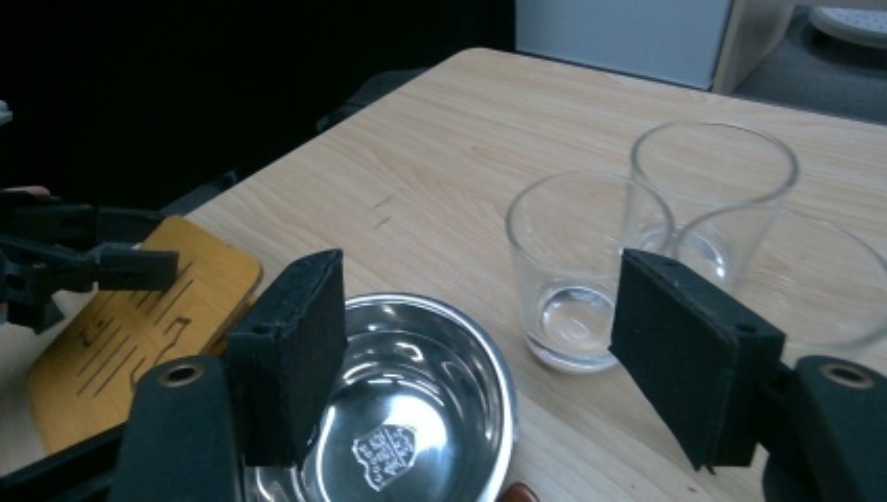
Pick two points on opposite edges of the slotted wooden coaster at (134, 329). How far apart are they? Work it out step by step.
Real span ≈ 15.0 cm
Edge pixels: (44, 440), (225, 243)
Span in the image = √((225 - 44)² + (440 - 243)²) = 268 px
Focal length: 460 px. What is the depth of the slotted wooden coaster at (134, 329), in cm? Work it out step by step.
Distance from the camera = focal length × real span / span in the image = 460 × 15.0 / 268 = 25.7 cm
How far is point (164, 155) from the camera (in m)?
1.190
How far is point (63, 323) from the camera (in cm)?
33.8
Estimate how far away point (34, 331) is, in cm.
33.9
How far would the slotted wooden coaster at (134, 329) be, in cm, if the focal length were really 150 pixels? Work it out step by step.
Distance from the camera = focal length × real span / span in the image = 150 × 15.0 / 268 = 8.4 cm
